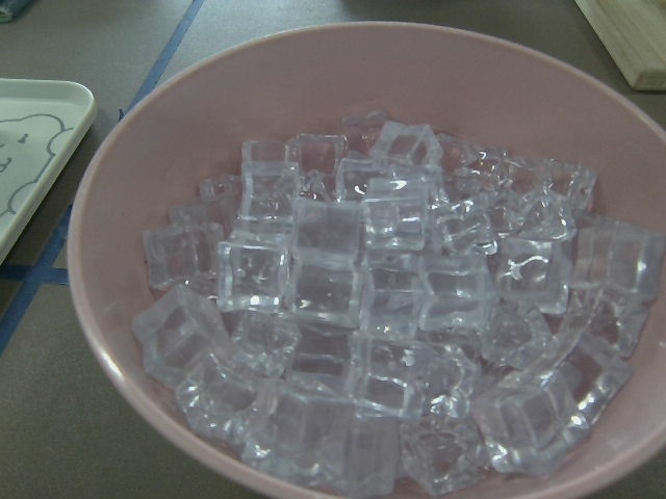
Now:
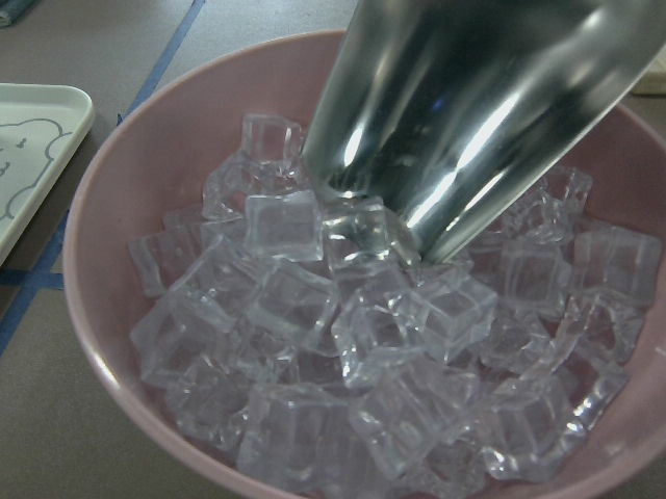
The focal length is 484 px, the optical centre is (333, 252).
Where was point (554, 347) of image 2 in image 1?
[557, 342]
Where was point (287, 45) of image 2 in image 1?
[290, 39]
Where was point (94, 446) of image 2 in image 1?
[97, 440]
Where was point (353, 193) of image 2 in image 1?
moved
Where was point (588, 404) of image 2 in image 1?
[591, 399]
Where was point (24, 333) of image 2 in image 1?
[26, 327]
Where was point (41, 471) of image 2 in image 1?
[44, 465]
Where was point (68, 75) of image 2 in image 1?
[69, 70]
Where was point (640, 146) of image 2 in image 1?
[643, 140]
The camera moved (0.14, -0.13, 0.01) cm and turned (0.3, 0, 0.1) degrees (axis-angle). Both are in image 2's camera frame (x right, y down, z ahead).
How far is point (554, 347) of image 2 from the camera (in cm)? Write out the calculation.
Match in image 1: (557, 342)
Lens distortion: small
Corrected for the turn = (557, 342) rotated by (-0.3, 0, -0.1) degrees = (557, 344)
Disparity in x = 557 - 554 = 3 px, too small to triangulate
Depth ≈ 17.2 cm
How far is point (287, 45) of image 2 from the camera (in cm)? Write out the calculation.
Match in image 1: (290, 39)
Lens distortion: small
Corrected for the turn = (290, 39) rotated by (-0.3, 0, -0.1) degrees = (290, 42)
Disparity in x = 290 - 287 = 3 px, too small to triangulate
Depth ≈ 21.4 cm
